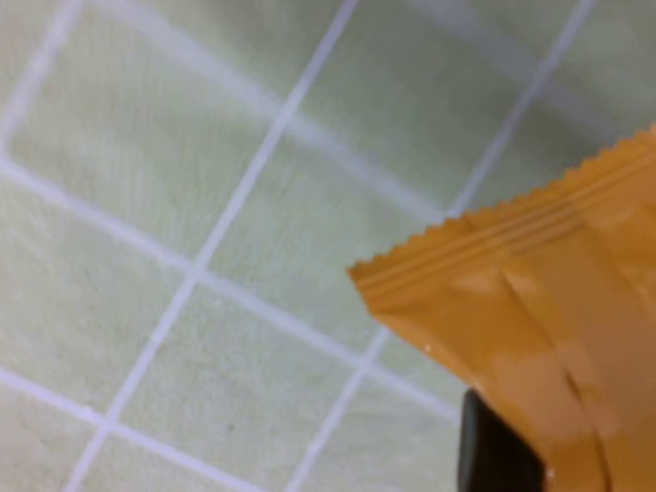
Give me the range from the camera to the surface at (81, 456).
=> The surface at (81, 456) sits about 169 millimeters away.
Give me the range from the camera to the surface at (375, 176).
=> The surface at (375, 176) sits about 176 millimeters away.
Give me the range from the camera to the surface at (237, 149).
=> The surface at (237, 149) sits about 167 millimeters away.
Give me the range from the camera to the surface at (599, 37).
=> The surface at (599, 37) sits about 182 millimeters away.
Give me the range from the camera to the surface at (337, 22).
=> The surface at (337, 22) sits about 167 millimeters away.
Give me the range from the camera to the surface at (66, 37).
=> The surface at (66, 37) sits about 154 millimeters away.
